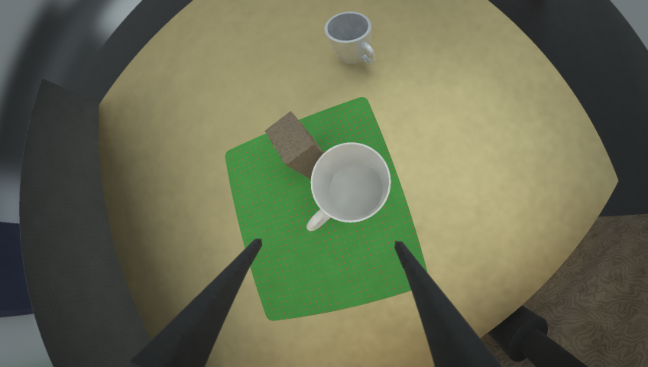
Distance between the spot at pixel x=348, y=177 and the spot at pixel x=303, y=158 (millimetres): 97 mm
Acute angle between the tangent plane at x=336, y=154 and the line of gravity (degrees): 3°
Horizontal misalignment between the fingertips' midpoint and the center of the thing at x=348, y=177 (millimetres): 57 mm
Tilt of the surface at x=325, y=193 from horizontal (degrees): 85°
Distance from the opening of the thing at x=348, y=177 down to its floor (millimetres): 82 mm
